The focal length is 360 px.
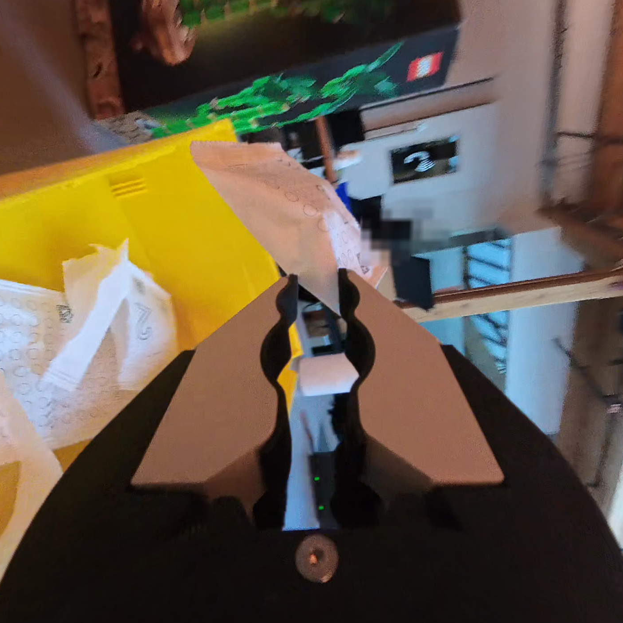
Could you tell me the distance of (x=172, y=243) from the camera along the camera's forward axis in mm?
299

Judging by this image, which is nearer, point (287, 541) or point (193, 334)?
point (287, 541)

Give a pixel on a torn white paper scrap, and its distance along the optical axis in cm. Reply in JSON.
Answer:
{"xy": [284, 200], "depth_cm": 13.8}

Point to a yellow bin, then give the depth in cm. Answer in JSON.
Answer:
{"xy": [173, 205], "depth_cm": 28.2}

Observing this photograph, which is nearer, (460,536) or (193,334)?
(460,536)

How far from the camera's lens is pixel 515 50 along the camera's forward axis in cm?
361.4

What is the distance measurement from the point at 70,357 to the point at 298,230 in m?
0.160

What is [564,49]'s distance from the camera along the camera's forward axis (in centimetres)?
348.6

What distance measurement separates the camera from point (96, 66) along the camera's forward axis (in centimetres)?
26.5

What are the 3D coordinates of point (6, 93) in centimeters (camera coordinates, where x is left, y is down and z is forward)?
(17.1, -12.3, 20.7)

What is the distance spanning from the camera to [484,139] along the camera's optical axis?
4047mm

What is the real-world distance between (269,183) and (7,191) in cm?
8.9

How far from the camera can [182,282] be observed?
31.9 cm

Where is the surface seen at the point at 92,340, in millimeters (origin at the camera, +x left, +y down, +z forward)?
(131, 18, 220)

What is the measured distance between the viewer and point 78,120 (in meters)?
0.255

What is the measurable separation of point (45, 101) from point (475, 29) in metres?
4.697

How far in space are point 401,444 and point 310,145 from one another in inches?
69.98

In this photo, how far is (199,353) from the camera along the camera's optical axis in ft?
0.310
